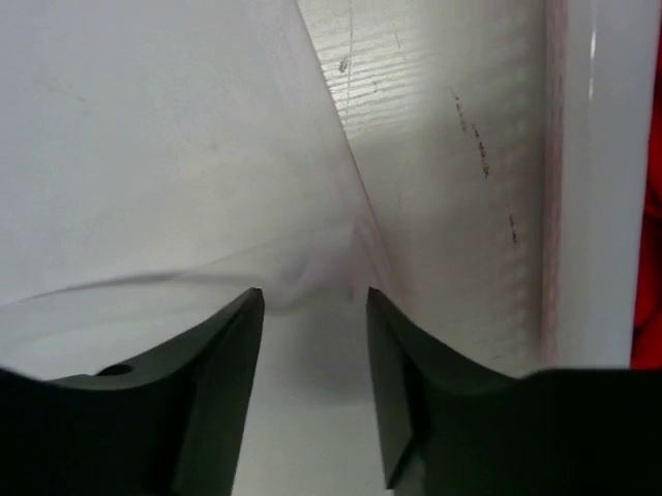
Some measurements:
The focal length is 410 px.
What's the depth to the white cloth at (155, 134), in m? I'd say 0.174 meters.
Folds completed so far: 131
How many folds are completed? 131 folds have been completed so far.
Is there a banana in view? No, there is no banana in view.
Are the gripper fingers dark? Yes, the gripper fingers are black.
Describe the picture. Two black gripper fingers are over a thin white sheet of material on a pale, scuffed surface, with a whitish raised edge and something red at the right.
